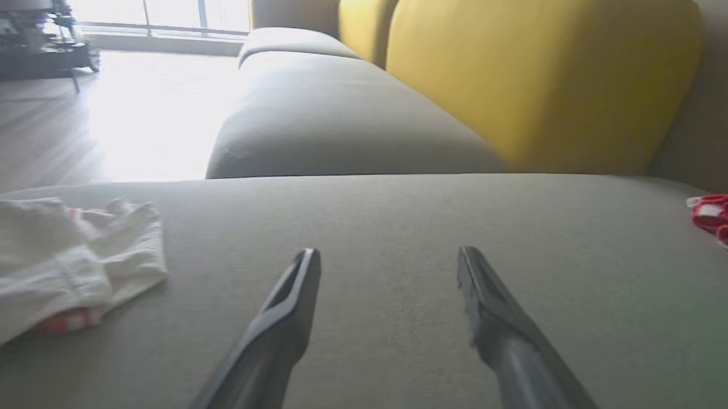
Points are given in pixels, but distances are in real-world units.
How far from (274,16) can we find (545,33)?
237.1cm

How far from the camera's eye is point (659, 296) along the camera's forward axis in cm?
27.0

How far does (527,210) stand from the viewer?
383 millimetres

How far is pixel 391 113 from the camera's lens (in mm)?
787

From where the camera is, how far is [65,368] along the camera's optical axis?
0.190 m

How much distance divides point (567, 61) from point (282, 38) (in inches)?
64.01

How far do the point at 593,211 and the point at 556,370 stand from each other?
410 millimetres

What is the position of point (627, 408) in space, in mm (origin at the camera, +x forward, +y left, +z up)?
(188, -159, -123)

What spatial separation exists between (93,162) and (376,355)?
149.0 cm

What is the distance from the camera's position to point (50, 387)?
0.180m

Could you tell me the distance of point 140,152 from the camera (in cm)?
142.7

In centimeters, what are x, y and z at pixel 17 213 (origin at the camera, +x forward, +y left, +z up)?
(25.2, 24.5, -0.6)

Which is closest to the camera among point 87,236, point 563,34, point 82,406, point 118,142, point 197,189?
point 82,406

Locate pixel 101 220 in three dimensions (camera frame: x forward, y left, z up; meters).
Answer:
(0.303, 0.221, -0.014)

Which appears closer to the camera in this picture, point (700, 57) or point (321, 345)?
point (321, 345)

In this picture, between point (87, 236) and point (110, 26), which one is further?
point (110, 26)

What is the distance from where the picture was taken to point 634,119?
0.658m

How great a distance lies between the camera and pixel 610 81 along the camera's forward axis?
618 mm

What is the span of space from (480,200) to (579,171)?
431mm

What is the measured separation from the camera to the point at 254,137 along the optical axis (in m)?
0.623

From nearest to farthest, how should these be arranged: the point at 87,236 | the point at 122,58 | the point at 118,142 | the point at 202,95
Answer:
the point at 87,236 → the point at 118,142 → the point at 202,95 → the point at 122,58

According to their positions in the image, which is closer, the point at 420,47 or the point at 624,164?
the point at 624,164

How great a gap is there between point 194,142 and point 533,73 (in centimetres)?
138.1
